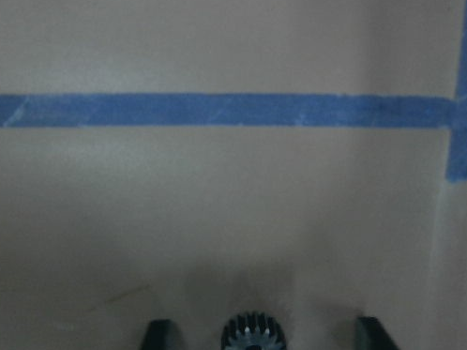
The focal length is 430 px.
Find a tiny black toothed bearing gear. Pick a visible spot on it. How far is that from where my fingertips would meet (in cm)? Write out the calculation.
Where the fingertips would meet: at (262, 338), depth: about 16.0 cm
Tiny black toothed bearing gear: at (254, 344), depth: about 14.5 cm
Ahead = object depth - fingertip depth = 14.5 - 16.0 = -1.5 cm
Right of the fingertips: about -0.4 cm
Down from the fingertips: about -0.3 cm
Distance = sqrt(ahead^2 + right^2 + down^2) = sqrt((-1.5)^2 + (-0.4)^2 + (-0.3)^2) = 1.6 cm
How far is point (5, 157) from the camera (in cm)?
13.8
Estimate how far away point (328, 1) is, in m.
0.129
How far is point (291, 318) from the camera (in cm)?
15.1
